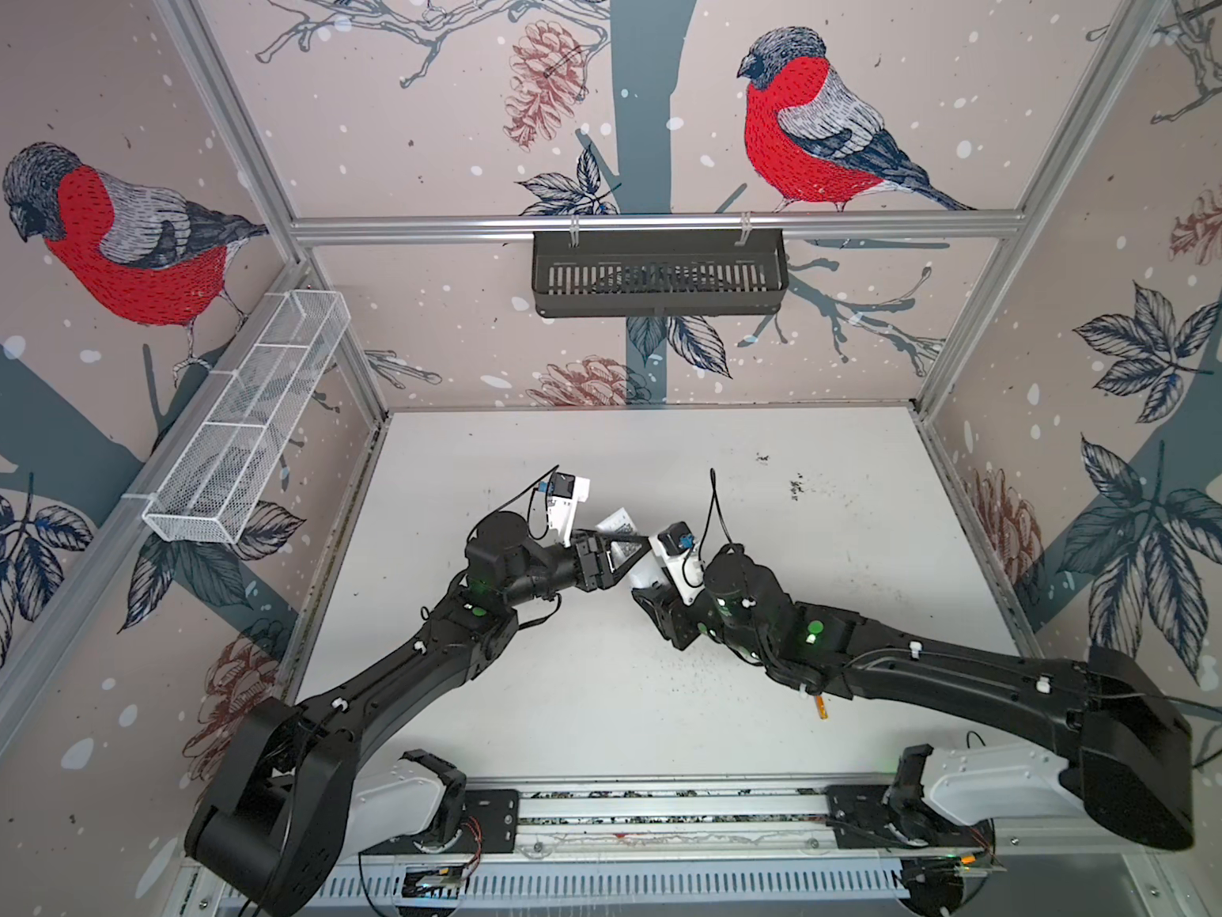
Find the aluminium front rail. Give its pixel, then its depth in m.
(603, 823), 0.761 m
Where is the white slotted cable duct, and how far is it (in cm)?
(890, 884), 70.5 cm
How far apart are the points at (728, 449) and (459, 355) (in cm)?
59.1
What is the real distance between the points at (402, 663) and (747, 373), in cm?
92.3
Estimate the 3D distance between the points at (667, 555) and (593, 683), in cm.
31.2
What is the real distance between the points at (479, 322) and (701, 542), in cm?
70.6
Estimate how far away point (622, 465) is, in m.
1.154
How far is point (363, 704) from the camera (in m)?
0.476
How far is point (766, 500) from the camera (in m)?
1.098
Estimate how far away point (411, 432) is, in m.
1.236
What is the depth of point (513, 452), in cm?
120.0
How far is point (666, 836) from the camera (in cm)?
73.7
